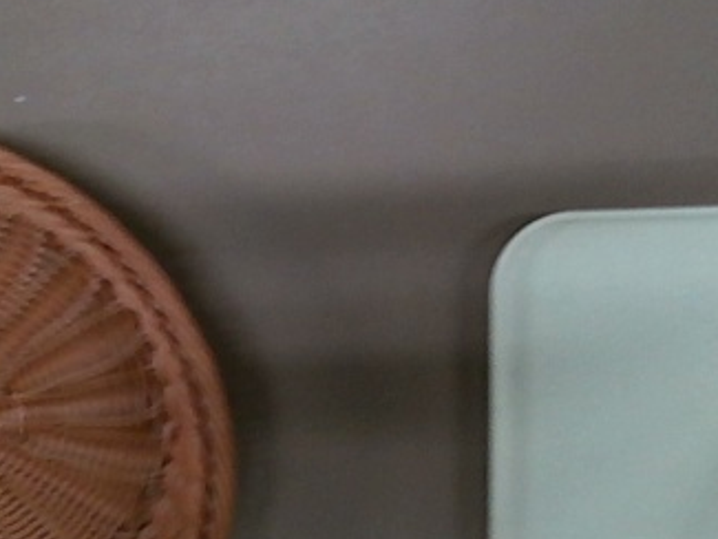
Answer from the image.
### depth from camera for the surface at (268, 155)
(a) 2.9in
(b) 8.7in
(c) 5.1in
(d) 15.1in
d

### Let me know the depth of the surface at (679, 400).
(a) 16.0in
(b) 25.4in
a

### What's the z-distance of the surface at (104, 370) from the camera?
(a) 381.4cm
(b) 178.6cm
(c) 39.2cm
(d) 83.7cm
c

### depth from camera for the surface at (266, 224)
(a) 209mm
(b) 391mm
b

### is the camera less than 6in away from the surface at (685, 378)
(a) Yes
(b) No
b

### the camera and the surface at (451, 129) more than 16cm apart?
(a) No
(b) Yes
b

